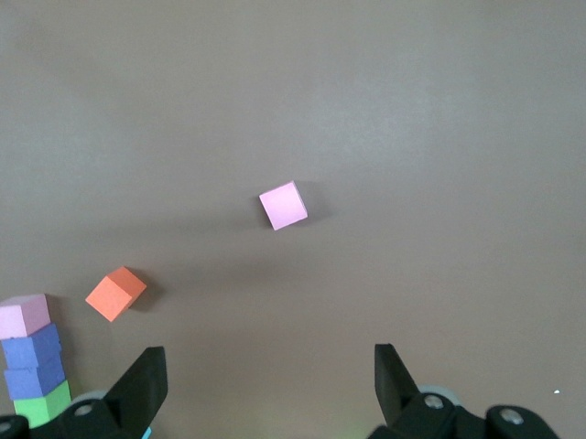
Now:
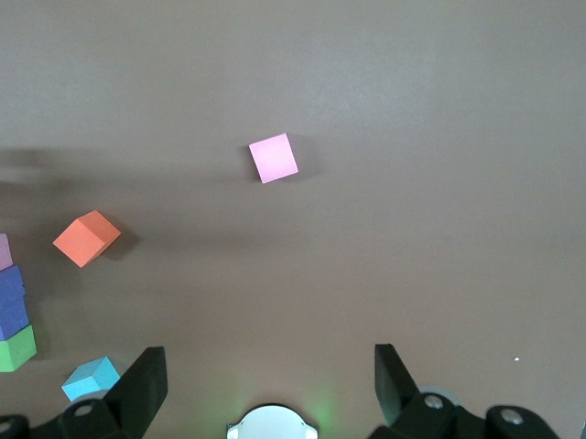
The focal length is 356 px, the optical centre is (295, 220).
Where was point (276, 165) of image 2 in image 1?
[285, 212]
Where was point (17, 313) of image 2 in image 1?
[55, 369]
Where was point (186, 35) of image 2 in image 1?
[197, 102]
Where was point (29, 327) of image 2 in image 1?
[65, 383]
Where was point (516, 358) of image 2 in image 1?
[557, 391]
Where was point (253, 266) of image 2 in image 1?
[272, 310]
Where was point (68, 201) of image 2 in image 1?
[98, 260]
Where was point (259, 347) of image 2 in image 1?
[285, 392]
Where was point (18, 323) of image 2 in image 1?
[55, 379]
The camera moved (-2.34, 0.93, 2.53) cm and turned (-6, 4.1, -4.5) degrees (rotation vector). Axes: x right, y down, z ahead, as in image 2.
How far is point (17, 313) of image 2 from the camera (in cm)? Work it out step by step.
In image 1: (55, 369)
Lens distortion: small
With the camera's turn undone = (55, 369) rotated by (6, -4.1, 4.5) degrees = (16, 313)
Disparity in x = 16 - 17 = -1 px, too small to triangulate
Depth by eye ≈ 64.5 cm
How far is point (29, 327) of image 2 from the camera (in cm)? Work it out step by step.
In image 1: (65, 383)
Lens distortion: small
With the camera's turn undone = (65, 383) rotated by (6, -4.1, 4.5) degrees = (26, 327)
Disparity in x = 26 - 29 = -3 px, too small to triangulate
Depth by eye ≈ 67.6 cm
